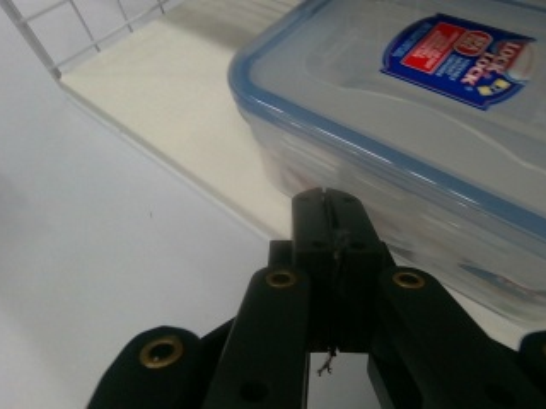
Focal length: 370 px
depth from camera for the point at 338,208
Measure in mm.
84 millimetres
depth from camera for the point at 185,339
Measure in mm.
59 millimetres
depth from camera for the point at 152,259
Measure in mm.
153 millimetres
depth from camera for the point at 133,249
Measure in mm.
157 millimetres
